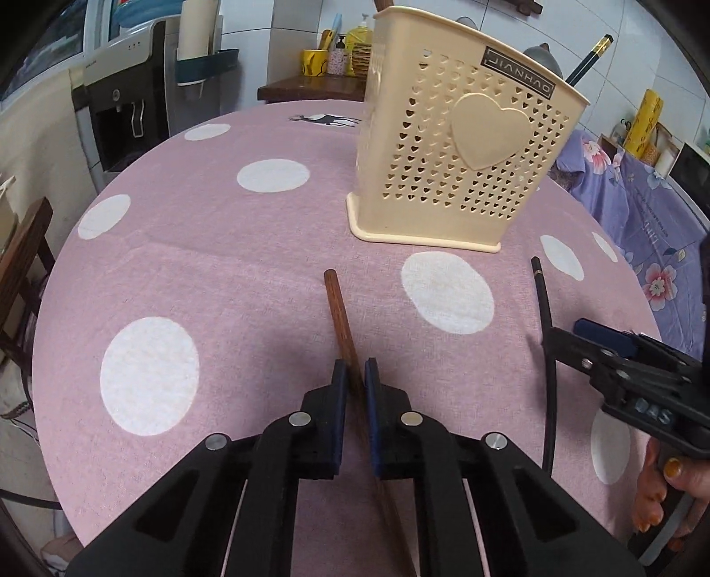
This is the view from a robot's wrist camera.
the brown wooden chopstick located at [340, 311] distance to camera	15 cm
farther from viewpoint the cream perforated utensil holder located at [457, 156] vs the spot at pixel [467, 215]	the spot at pixel [467, 215]
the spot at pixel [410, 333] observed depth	15 cm
